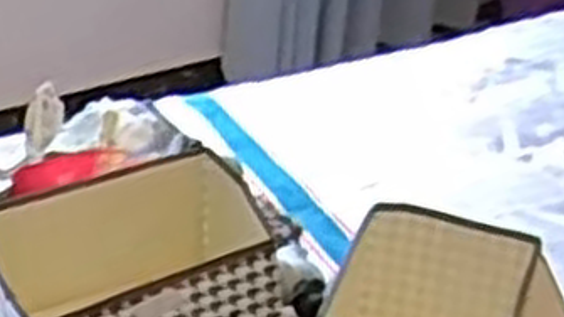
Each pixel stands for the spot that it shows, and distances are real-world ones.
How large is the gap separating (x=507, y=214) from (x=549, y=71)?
428mm

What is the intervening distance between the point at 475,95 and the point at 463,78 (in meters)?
0.064

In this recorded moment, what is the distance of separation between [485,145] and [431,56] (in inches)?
13.89

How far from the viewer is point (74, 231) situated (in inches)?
50.46

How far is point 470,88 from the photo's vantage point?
1970 mm

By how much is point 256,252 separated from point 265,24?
63.79 inches

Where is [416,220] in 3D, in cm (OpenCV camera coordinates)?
(14.3, 6.6, 135.0)

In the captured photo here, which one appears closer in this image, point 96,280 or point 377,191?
point 96,280

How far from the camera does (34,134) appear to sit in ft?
5.154

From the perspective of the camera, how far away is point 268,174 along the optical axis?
1.628 metres

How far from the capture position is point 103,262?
1.306 metres

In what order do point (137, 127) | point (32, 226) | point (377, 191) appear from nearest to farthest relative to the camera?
point (32, 226)
point (137, 127)
point (377, 191)

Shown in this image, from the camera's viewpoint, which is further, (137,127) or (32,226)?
(137,127)

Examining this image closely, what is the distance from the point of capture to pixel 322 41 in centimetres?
281.9

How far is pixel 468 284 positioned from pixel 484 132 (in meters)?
0.512

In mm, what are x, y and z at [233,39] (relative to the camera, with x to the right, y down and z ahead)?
(-110, -266, 2821)

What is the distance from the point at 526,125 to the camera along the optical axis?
1899 mm

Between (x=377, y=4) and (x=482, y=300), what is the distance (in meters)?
1.608

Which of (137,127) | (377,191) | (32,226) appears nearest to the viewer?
(32,226)

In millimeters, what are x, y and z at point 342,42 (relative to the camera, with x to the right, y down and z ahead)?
(135, -259, 2861)

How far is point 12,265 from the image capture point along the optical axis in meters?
1.236

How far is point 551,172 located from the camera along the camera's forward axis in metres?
1.760
